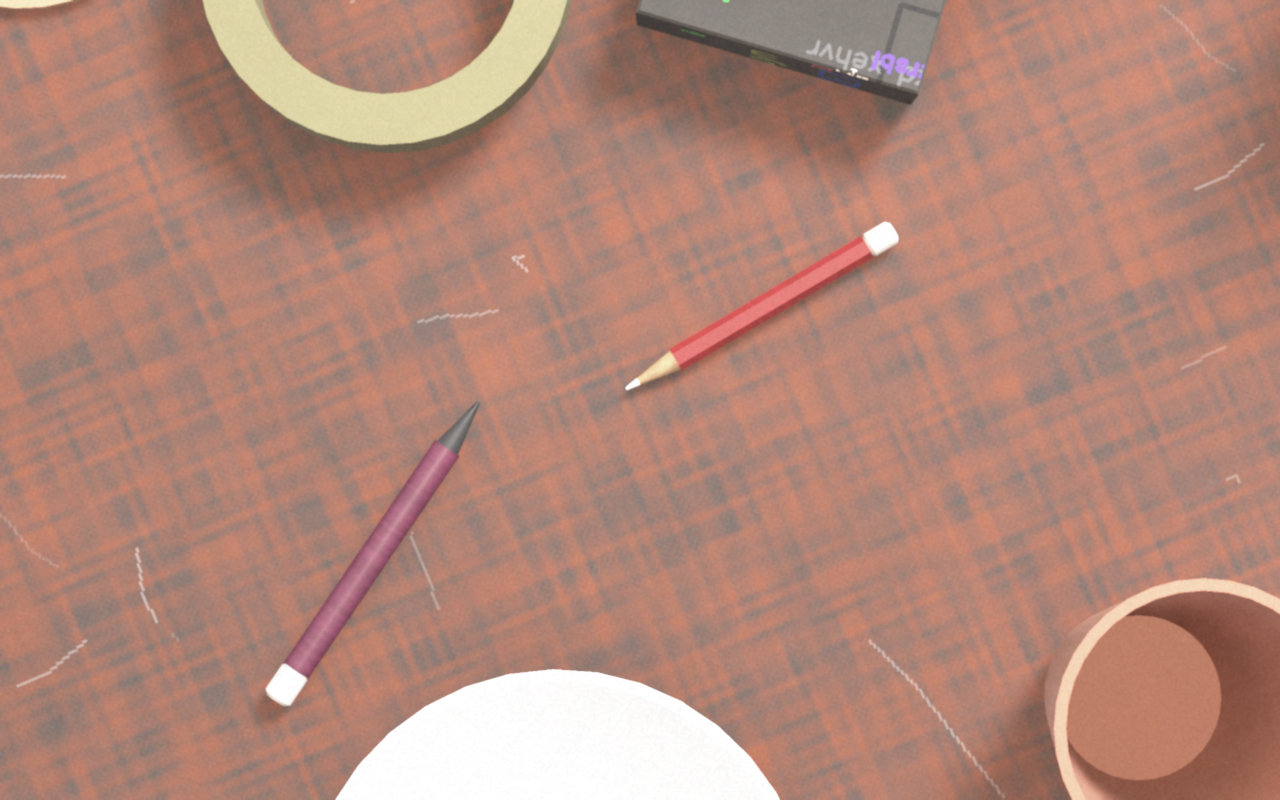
depth to pixel (x=596, y=19) (centimeters) ... 91.0
camera range to the cup @ (x=1171, y=696) (centimeters) ... 90.2
pixel (x=378, y=733) camera depth (centimeters) ... 90.6
the pen @ (x=369, y=562) z distance from camera (centimeters) ... 89.9
distance from camera to the pencil @ (x=771, y=303) (centimeters) ... 90.2
